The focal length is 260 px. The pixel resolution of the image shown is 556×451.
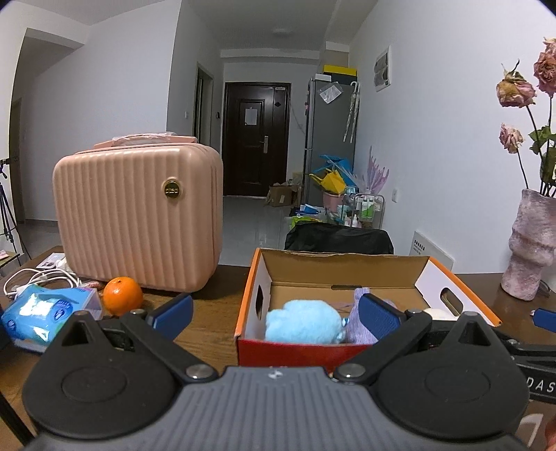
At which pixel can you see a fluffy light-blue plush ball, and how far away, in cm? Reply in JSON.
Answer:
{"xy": [300, 321], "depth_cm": 25.8}

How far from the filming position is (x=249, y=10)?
7.513 feet

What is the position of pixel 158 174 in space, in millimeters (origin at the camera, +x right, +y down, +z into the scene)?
(-163, -80, 326)

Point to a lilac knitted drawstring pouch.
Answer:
(358,324)

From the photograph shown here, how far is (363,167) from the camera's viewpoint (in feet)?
7.977

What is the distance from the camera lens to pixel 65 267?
0.390m

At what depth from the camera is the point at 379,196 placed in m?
1.880

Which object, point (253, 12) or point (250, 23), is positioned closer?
point (253, 12)

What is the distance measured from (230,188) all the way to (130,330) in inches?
189.15

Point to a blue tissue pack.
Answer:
[45, 314]

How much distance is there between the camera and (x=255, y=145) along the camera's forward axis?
446.8 cm

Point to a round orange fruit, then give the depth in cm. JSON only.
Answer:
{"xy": [122, 300], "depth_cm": 31.0}

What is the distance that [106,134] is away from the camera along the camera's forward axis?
225.2 cm

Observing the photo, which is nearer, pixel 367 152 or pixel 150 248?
pixel 150 248

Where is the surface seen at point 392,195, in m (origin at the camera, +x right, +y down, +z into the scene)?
(0.835, -0.266, 1.745)

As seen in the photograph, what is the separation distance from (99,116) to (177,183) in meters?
2.873

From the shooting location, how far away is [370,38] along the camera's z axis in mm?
1960

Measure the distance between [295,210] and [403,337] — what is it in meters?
3.450

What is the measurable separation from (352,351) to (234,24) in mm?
3879

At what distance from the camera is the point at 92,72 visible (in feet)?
6.534
